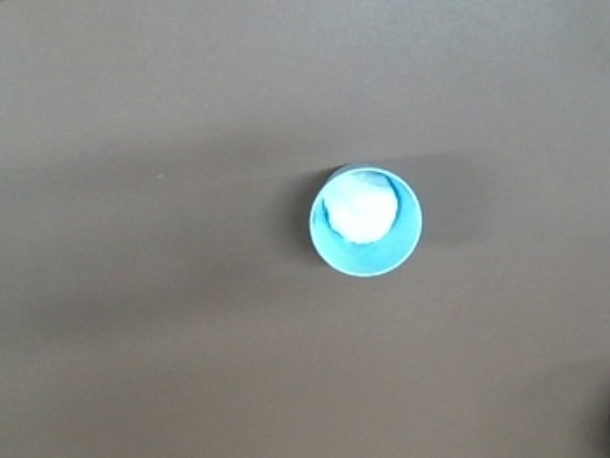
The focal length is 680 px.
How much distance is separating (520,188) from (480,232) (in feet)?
0.15

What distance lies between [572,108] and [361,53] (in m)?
0.17

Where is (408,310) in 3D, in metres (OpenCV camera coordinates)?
(0.087, 0.069, 0.565)

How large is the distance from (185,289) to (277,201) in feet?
0.36

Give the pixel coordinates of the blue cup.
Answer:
(363,222)

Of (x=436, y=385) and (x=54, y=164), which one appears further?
(x=436, y=385)

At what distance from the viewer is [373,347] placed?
575 millimetres

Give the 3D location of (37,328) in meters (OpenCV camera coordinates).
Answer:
(-0.230, 0.086, 0.576)

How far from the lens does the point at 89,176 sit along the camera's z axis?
21.28 inches

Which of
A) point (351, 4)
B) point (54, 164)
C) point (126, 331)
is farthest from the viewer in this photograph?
point (126, 331)

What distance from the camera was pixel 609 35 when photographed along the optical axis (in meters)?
0.50

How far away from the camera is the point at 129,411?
23.46 inches

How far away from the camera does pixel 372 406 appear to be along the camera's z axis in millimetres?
589

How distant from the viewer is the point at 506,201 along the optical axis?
538 mm

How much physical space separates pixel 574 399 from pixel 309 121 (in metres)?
0.34

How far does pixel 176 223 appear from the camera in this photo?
550mm

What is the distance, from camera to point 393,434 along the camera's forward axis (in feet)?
1.96

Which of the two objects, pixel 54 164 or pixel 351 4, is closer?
pixel 351 4
